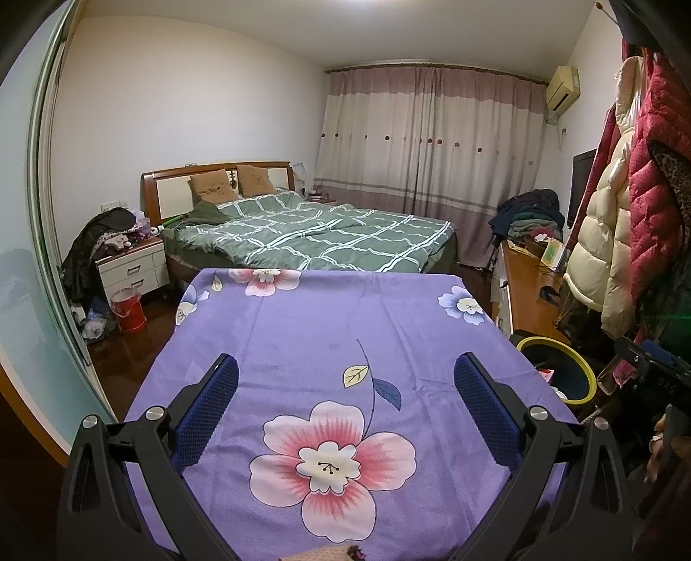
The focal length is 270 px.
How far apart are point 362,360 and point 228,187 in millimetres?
2419

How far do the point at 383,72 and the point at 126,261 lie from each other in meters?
3.611

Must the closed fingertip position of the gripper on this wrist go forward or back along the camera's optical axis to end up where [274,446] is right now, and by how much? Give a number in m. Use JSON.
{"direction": "forward", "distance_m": 0.109}

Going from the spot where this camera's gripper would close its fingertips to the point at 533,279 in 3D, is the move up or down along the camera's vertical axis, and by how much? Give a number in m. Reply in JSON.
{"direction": "up", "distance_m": 0.062}

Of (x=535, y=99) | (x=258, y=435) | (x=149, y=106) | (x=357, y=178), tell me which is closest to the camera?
(x=258, y=435)

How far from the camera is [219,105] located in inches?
80.03

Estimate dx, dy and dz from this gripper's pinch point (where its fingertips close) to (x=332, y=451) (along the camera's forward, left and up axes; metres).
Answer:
(0.112, 0.011, -0.142)

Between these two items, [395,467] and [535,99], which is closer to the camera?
[395,467]

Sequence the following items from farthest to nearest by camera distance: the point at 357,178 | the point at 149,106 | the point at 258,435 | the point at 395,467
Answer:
the point at 357,178, the point at 149,106, the point at 258,435, the point at 395,467

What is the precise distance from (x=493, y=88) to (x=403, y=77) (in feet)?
3.829

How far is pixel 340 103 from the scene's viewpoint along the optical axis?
3123 millimetres

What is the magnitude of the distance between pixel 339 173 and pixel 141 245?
8.922 feet

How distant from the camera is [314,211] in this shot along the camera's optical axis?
2303 mm

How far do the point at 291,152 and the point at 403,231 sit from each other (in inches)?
84.04

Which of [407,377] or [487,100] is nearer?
[407,377]

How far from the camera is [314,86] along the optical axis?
2.976m

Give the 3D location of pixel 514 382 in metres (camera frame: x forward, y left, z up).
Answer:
(0.332, -0.269, -0.154)

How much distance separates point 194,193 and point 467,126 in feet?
9.964

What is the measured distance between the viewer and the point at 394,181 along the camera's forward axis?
10.413ft

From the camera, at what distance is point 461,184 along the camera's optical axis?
9.096 feet

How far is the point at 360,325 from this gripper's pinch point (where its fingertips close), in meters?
0.341

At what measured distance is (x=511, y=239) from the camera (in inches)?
79.20

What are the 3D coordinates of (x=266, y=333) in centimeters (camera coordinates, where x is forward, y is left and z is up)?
(42.7, 12.8, -8.1)

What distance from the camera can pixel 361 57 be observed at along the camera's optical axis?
99.44 inches

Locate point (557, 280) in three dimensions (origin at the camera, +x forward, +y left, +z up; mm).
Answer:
(1249, -1324, 27)

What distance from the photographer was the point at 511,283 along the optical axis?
117.8cm

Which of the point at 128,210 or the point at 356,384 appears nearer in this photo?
the point at 356,384
